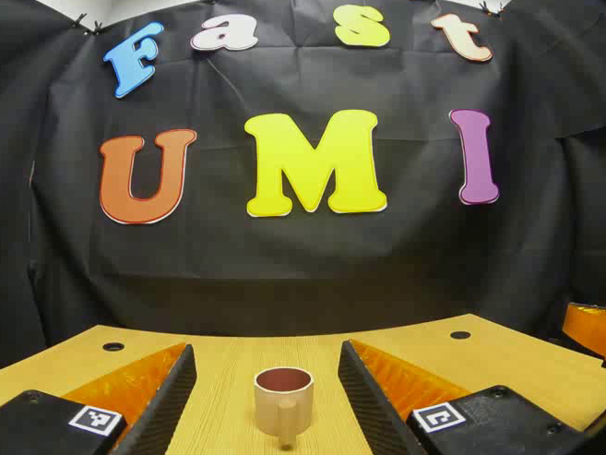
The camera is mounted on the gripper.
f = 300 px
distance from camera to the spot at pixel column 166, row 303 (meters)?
0.645 m
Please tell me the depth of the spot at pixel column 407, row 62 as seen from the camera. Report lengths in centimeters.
74.7 cm
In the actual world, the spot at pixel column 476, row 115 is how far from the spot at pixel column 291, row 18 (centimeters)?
65.5 cm
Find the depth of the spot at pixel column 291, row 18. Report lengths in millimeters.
720 mm
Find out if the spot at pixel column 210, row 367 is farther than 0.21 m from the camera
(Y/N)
Y
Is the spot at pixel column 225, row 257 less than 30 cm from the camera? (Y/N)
N
